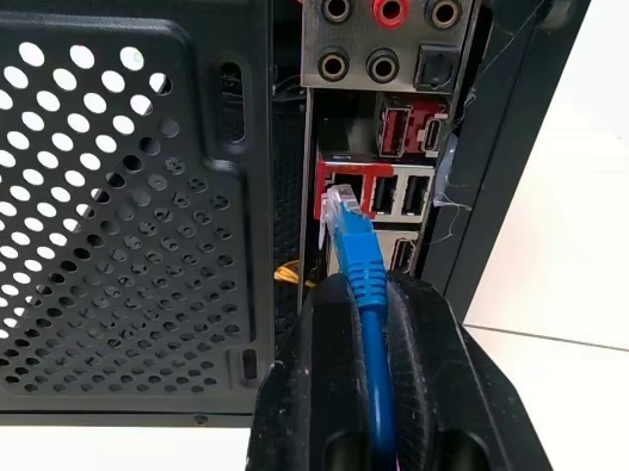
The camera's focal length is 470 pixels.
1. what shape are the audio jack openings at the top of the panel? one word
round
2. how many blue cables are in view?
just one
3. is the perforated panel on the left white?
no, it's black
4. Tell me the distance between the port located at (353, 183) and the surface at (414, 33). Report lengths in millimeters. Answer in a sentence.
The real-world distance between the port located at (353, 183) and the surface at (414, 33) is approximately 43 millimeters.
